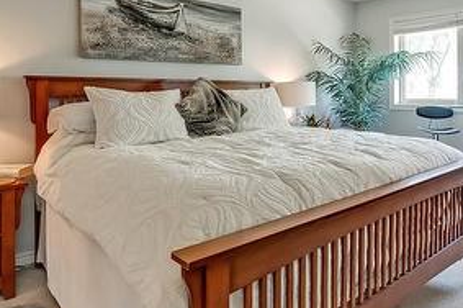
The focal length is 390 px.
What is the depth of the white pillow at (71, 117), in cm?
249.4
